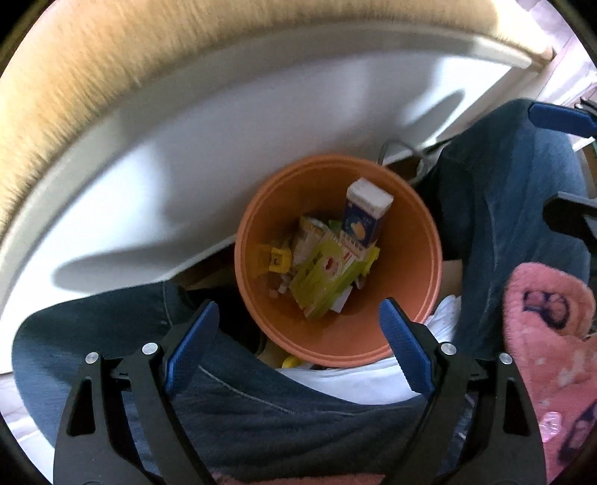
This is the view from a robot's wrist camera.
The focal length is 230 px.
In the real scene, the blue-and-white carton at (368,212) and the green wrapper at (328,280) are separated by 14.1 centimetres, point to point.
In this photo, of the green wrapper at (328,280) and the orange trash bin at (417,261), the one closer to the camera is the orange trash bin.
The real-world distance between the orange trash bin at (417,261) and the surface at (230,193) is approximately 25.2 centimetres.
